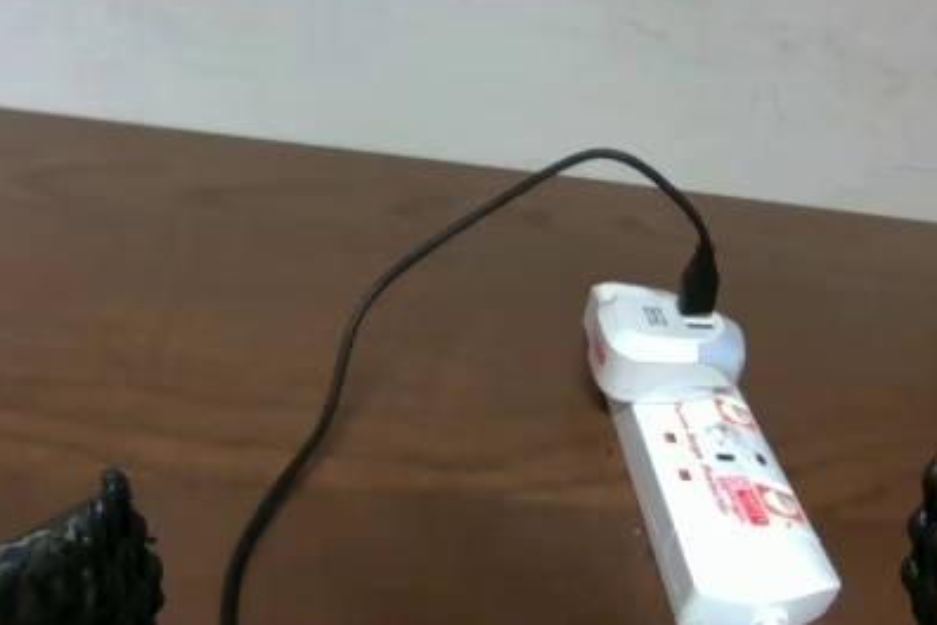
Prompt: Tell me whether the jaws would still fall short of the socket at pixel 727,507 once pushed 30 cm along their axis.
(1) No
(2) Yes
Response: 1

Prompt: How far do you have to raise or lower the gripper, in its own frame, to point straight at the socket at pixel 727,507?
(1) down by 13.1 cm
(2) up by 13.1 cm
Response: 1

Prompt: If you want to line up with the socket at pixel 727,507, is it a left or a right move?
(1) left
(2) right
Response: 2

